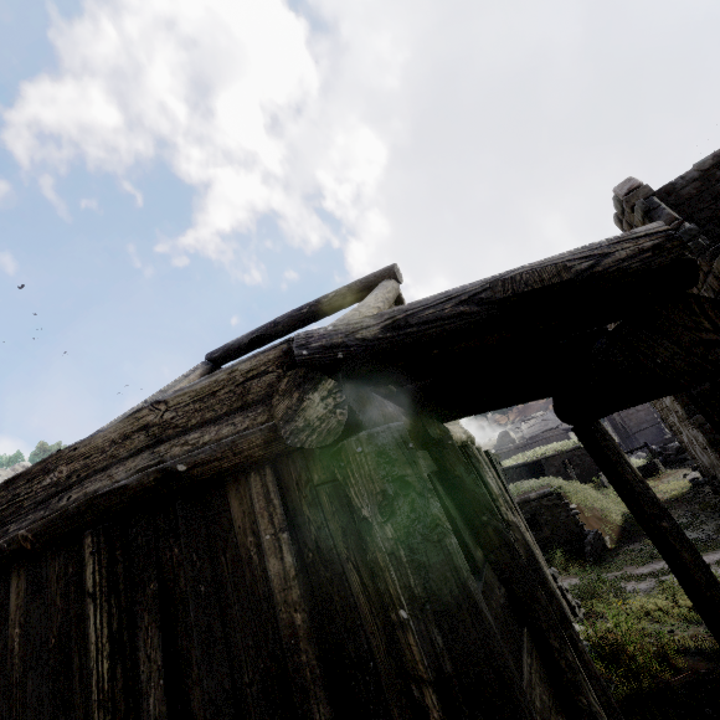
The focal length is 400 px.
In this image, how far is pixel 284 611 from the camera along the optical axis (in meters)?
2.47

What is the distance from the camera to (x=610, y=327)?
19394 mm

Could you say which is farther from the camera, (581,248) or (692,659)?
(692,659)

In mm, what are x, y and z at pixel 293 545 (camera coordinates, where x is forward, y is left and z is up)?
(2578, 427, -1184)

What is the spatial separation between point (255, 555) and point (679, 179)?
46.3 ft

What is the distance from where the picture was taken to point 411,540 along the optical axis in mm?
2252

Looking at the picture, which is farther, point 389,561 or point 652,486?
point 652,486

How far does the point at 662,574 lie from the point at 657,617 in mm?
3614

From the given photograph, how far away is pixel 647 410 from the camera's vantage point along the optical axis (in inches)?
1696

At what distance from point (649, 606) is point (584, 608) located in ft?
6.43

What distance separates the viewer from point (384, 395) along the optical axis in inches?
162

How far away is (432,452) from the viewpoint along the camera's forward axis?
476cm

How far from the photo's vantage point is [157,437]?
3.34 meters

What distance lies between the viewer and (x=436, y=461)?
4.72 metres

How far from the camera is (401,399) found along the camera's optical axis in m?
4.48

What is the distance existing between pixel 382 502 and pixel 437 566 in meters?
0.44

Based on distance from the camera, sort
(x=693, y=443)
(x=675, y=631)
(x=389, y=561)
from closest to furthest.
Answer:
1. (x=389, y=561)
2. (x=675, y=631)
3. (x=693, y=443)

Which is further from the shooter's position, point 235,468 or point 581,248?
point 235,468

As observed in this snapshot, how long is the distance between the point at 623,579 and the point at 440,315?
14.5 metres

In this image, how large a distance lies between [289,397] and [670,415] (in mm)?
21475

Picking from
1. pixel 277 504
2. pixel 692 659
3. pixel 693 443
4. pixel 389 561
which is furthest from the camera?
pixel 693 443

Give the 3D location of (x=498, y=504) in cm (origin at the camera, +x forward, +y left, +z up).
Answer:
(634, -218, -228)

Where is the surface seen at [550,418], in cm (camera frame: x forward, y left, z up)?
(5532, -2632, -813)
